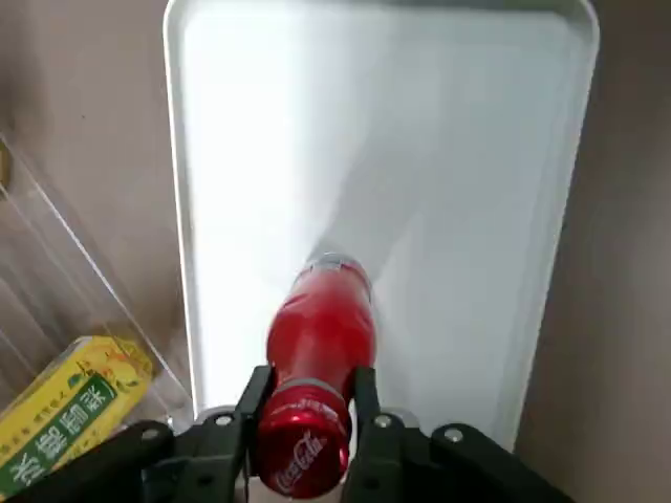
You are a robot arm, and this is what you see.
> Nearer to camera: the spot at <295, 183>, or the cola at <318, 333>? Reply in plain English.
It looks like the cola at <318, 333> is nearer.
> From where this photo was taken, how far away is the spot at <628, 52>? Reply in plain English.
Looks like 0.255 m.
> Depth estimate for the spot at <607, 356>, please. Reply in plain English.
0.319 m or so.
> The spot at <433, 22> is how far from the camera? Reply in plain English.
Maybe 0.252 m.
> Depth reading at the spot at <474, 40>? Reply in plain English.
About 0.254 m from the camera.
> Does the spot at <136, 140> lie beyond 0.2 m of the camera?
Yep
